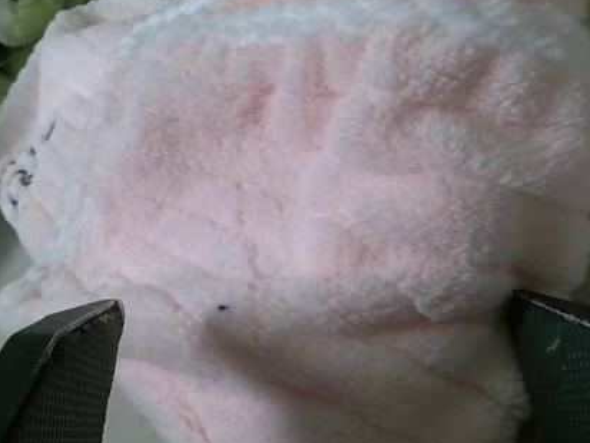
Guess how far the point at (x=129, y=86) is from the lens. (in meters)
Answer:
0.137 meters.
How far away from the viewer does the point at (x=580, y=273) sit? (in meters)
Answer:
0.089 meters.
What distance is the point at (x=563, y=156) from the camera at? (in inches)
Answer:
3.2 inches.
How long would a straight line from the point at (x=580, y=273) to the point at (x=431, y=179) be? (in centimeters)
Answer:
2.8 centimeters.
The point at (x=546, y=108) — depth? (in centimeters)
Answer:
8.0 centimeters.
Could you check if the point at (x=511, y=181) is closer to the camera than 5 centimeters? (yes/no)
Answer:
No.
